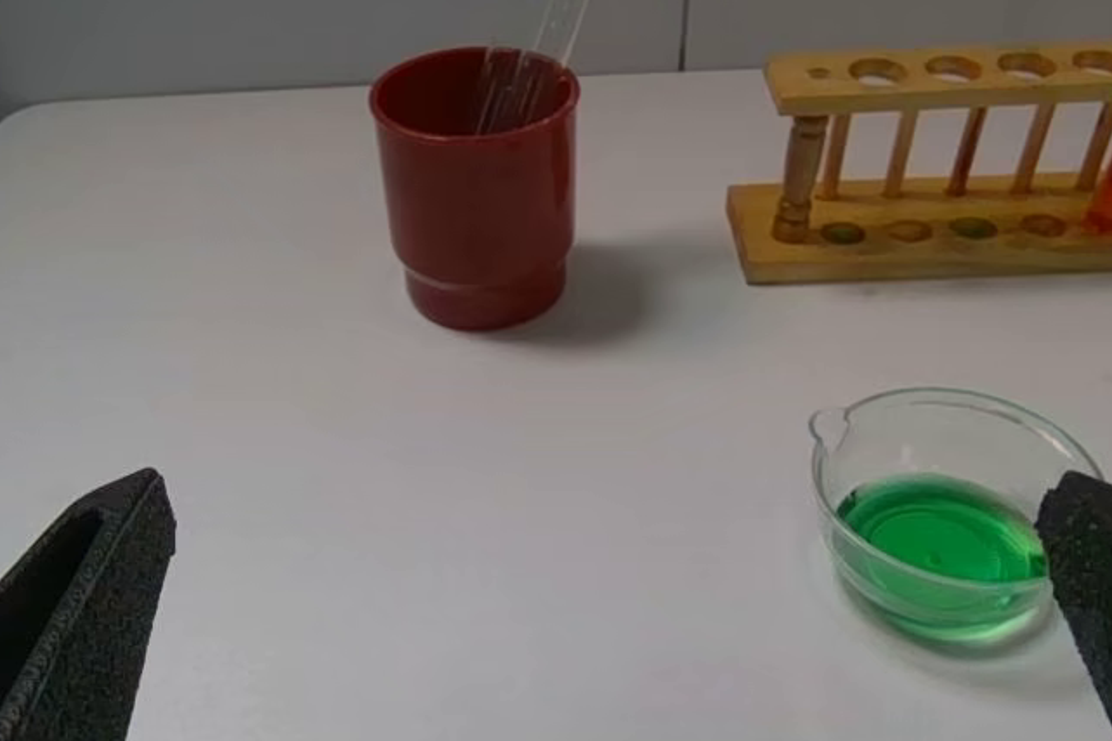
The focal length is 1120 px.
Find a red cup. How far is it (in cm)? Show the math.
Location: (476, 186)
Edge pixels: (473, 47), (473, 328)
Span in pixels = 328 − 47 = 281 px
True span ≈ 11.6 cm
Depth = focal length × true span / span in pixels = 1120 × 11.6 / 281 = 46.2 cm
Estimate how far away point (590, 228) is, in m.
0.527
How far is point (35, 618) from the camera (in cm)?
9.8
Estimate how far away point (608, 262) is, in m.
0.505
